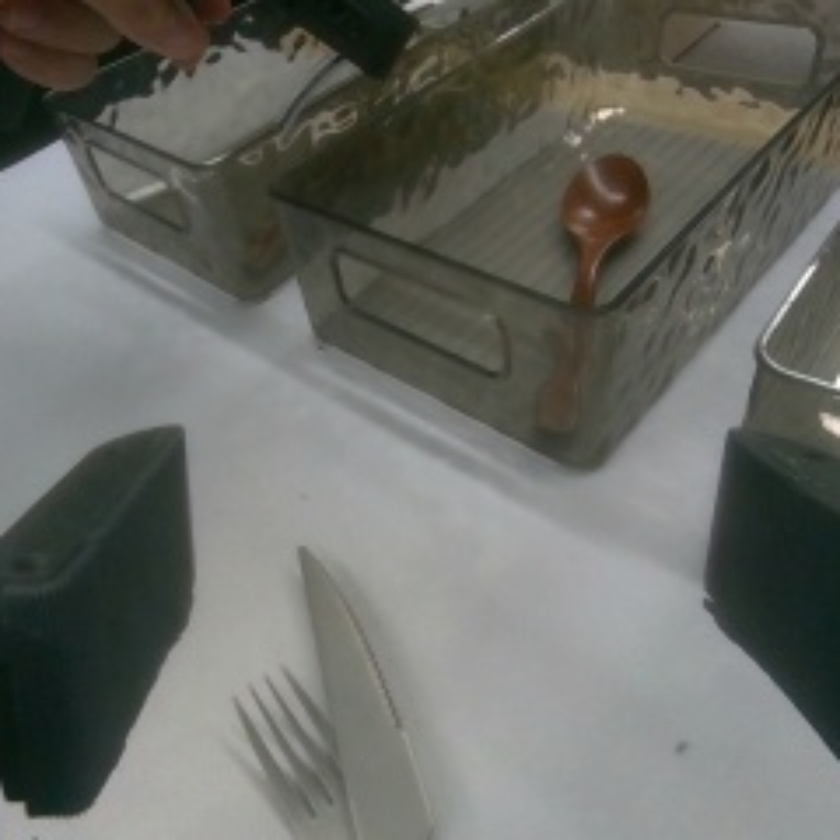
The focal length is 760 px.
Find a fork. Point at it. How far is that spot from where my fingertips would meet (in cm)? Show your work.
Where the fingertips would meet: at (440, 465), depth ≈ 11.2 cm
Fork: at (306, 782), depth ≈ 21.7 cm
Ahead = object depth − fingertip depth = 21.7 − 11.2 = 10.5 cm
Right of the fingertips ≈ -3.0 cm
Down from the fingertips ≈ 9.7 cm
Total distance = √(ahead² + right² + down²) = √(10.5² + (-3.0)² + 9.7²) = 14.6 cm
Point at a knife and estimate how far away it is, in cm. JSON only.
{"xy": [390, 810], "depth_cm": 19.7}
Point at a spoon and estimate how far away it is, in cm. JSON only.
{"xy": [607, 201], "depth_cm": 35.6}
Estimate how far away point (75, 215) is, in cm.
47.1
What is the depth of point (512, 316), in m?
0.244
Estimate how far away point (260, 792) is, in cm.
21.9
